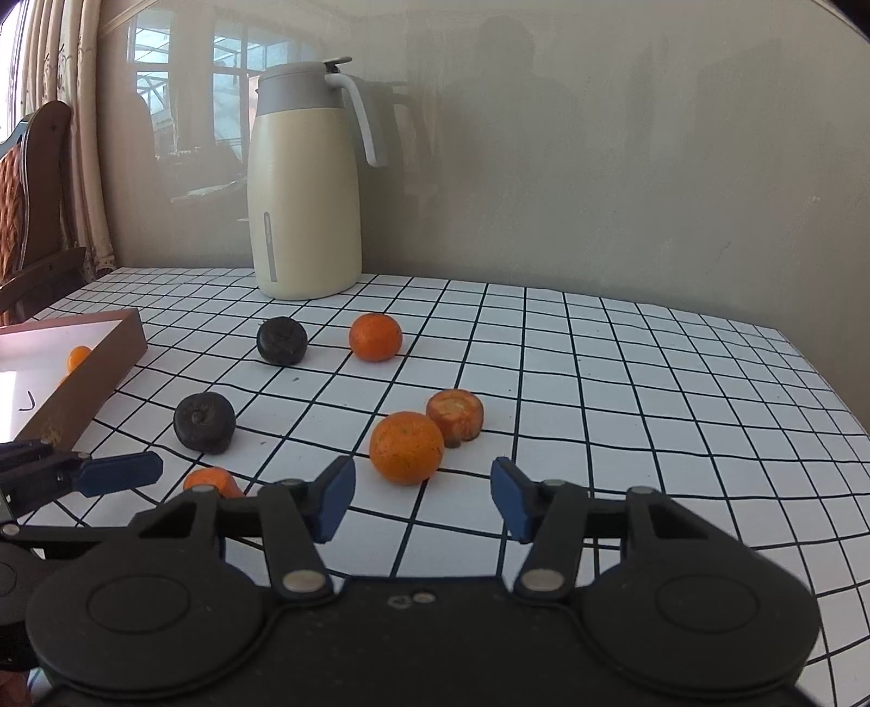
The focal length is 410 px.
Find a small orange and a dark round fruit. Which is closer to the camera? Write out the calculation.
Small orange: pixel (406, 447), depth ≈ 20.1 cm
Dark round fruit: pixel (204, 423), depth ≈ 22.3 cm
Compare the depths: 20.1 < 22.3
Closer to the camera: small orange
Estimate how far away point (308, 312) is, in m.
0.41
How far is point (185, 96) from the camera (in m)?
0.46
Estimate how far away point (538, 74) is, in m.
0.37
